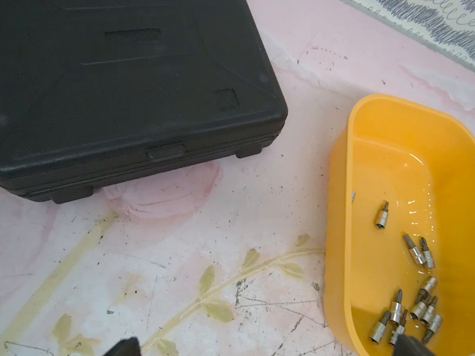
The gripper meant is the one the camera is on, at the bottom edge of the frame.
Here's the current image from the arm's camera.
the black tool case at column 123, row 82 depth (from camera) (m) ... 0.211
end effector to the yellow box at column 406, row 155 axial (m) ... 0.265
the yellow box at column 406, row 155 L-R distance from jaws (m; use signs: + is right) ... 0.176
in-plane offset from the gripper's centerline to the black tool case at column 123, row 82 (m; count right and up as positive) ... [-0.112, 0.070]
